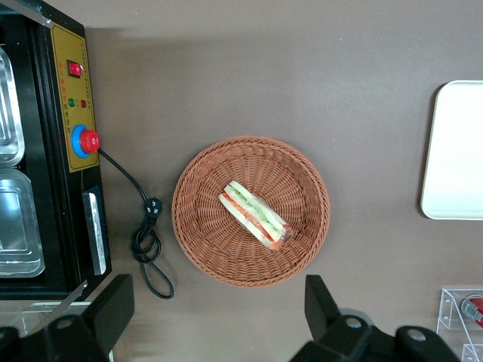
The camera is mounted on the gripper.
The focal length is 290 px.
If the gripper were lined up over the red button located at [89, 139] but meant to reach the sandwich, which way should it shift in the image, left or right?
right
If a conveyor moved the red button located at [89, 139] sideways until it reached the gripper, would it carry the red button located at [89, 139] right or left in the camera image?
right
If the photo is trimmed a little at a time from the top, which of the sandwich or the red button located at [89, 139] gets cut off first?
the red button
